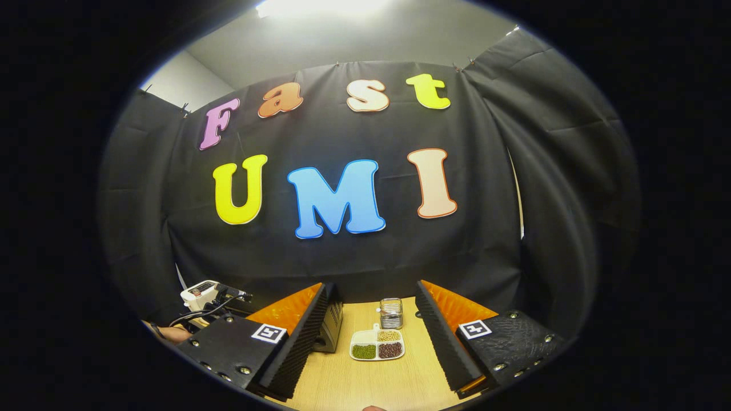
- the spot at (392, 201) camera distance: 66.6 centimeters.
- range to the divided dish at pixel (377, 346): 38.8 centimeters.
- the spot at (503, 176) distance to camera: 62.4 centimeters.
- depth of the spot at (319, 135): 65.2 centimeters.
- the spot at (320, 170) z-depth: 65.5 centimeters.
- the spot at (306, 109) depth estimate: 64.8 centimeters.
